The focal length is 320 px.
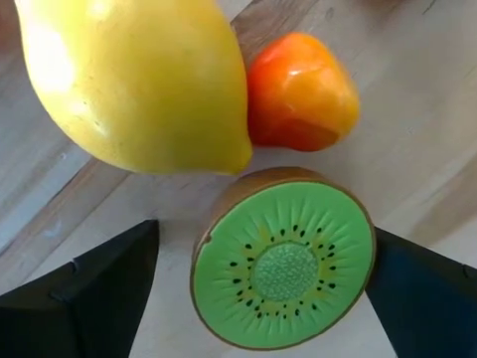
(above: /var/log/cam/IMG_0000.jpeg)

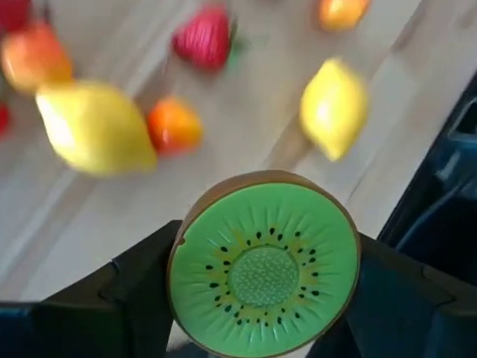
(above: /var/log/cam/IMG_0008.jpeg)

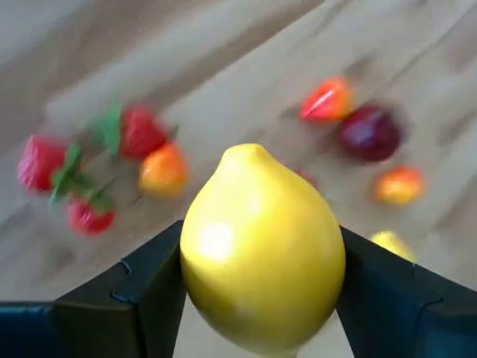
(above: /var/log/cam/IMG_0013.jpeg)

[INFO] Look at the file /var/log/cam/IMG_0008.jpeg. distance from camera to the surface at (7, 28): 13 centimeters
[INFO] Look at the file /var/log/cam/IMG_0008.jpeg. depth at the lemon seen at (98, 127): 14 centimeters
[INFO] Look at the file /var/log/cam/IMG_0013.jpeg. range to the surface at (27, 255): 18 centimeters
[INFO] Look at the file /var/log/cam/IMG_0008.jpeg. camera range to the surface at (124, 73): 18 centimeters
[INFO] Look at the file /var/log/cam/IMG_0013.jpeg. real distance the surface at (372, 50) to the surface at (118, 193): 25 centimeters
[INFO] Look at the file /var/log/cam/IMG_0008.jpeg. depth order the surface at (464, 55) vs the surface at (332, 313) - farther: the surface at (464, 55)
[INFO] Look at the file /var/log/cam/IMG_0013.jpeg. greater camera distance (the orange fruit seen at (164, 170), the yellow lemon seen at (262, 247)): the orange fruit
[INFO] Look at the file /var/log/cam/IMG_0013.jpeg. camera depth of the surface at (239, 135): 24 centimeters
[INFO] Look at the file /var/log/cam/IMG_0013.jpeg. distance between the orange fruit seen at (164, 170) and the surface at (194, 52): 10 centimeters
